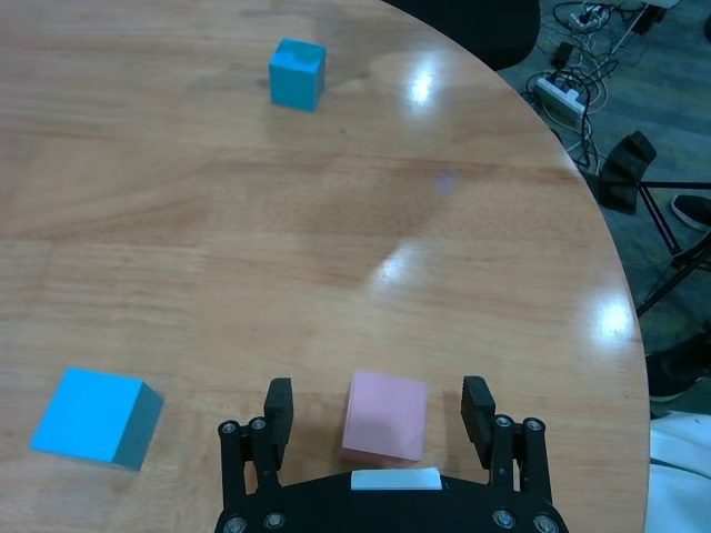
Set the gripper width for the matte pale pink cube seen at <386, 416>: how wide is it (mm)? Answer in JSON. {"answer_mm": 30}
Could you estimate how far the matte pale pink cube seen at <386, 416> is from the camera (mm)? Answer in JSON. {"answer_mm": 166}
